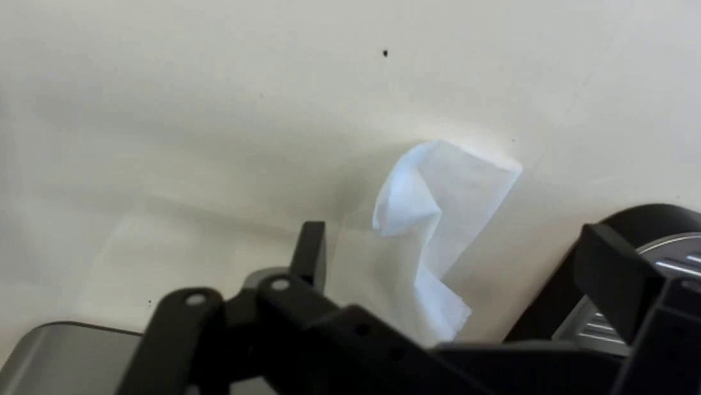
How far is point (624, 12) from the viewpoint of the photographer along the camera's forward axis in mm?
260

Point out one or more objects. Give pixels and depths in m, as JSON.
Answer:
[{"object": "counter", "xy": [204, 119], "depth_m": 0.274}]

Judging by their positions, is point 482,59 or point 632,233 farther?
point 632,233

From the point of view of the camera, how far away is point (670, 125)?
30.2 centimetres

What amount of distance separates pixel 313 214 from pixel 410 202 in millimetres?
65

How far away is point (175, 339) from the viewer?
0.096 m

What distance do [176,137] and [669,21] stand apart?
0.294 metres

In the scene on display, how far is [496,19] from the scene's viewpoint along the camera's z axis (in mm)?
256

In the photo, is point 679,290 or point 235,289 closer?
point 679,290

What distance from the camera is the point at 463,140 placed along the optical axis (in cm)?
29.5

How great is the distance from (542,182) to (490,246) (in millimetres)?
60

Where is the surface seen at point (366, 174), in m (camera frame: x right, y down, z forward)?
(0.010, -0.015, 0.303)

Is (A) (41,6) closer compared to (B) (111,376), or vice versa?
(A) (41,6)

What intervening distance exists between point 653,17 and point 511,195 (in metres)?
0.133

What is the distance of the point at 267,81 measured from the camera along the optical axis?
265 mm

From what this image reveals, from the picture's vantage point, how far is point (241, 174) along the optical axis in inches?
11.62

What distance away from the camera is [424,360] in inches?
3.23

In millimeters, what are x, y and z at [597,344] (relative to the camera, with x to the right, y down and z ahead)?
(184, 110, 347)
